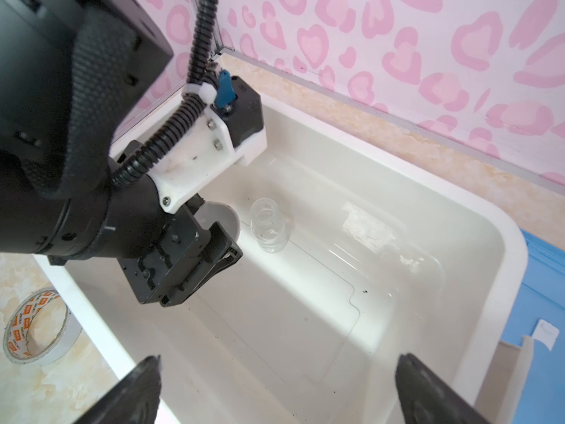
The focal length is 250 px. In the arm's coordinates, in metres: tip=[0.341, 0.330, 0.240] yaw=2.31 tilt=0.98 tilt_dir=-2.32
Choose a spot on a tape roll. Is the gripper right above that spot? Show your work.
Tape roll: pixel (18, 354)
Spot straight below the gripper: (298, 374)
Gap right in the image ≈ -0.358 m
Gap up in the image ≈ 0.022 m
Image right, in the arm's axes = (cos(yaw), sin(yaw)) = (cos(2.31), sin(2.31)) = (-0.674, 0.739)
Image up, in the arm's axes = (-sin(yaw), cos(yaw)) = (-0.739, -0.674)
Move = gap right × image right + gap up × image up = -0.358 × (-0.674, 0.739) + 0.022 × (-0.739, -0.674) = (0.225, -0.279) m
Goal = tip + move = (0.341, 0.330) + (0.225, -0.279) = (0.566, 0.051) m
Length of the move = √(0.225² + (-0.279)²) = 0.358 m
Lined up (within 0.02 m)? 0.358 ≥ 0.02, so no
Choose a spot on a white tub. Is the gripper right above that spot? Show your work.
White tub: pixel (365, 258)
Spot straight below the gripper: (298, 374)
Gap right in the image ≈ 0.091 m
Gap up in the image ≈ 0.117 m
Image right, in the arm's axes = (cos(yaw), sin(yaw)) = (cos(2.31), sin(2.31)) = (-0.674, 0.739)
Image up, in the arm's axes = (-sin(yaw), cos(yaw)) = (-0.739, -0.674)
Move = gap right × image right + gap up × image up = 0.091 × (-0.674, 0.739) + 0.117 × (-0.739, -0.674) = (-0.148, -0.012) m
Goal = tip + move = (0.341, 0.330) + (-0.148, -0.012) = (0.193, 0.318) m
Length of the move = √((-0.148)² + (-0.012)²) = 0.148 m
Lined up (within 0.02 m)? 0.148 ≥ 0.02, so no
